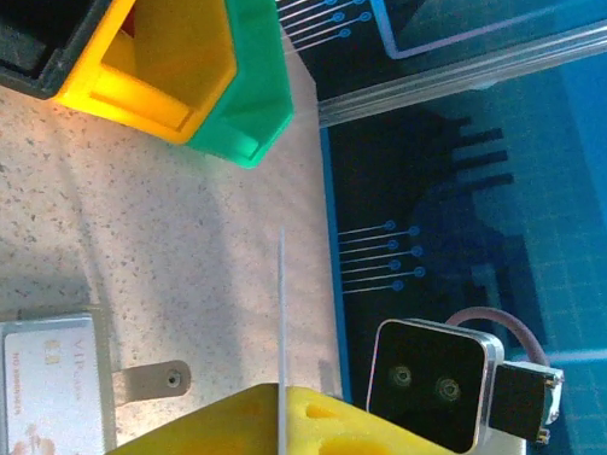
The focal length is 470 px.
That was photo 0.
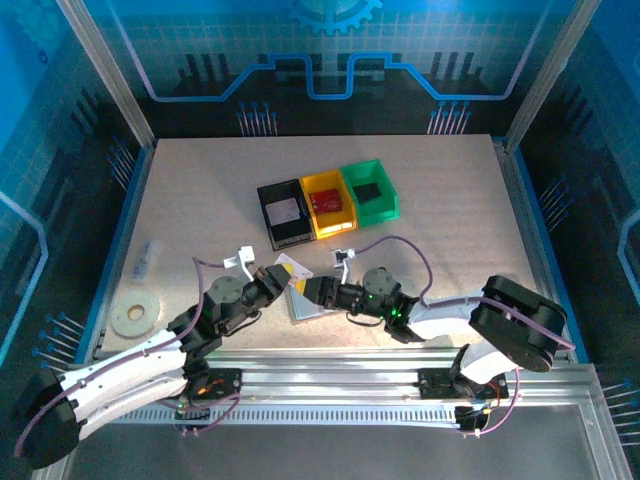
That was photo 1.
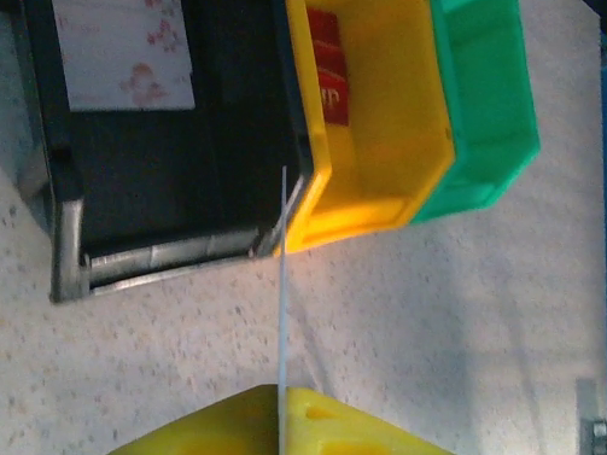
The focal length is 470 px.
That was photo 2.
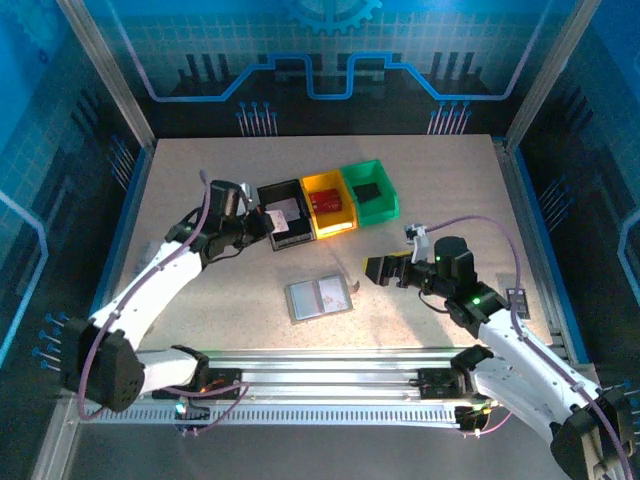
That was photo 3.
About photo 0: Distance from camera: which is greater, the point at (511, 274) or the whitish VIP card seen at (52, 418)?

the point at (511, 274)

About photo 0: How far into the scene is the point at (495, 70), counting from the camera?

33.5 inches

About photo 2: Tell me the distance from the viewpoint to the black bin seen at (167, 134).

10.3 inches

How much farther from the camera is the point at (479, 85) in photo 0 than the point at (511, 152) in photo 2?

18.6 inches

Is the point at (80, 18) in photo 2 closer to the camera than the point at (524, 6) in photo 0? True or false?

true

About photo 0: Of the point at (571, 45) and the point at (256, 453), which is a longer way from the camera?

the point at (571, 45)

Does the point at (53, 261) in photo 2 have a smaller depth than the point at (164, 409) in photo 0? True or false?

true

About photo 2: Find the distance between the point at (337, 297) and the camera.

13.5 inches

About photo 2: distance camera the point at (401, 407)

14.7 inches

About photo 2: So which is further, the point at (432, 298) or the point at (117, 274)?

the point at (432, 298)

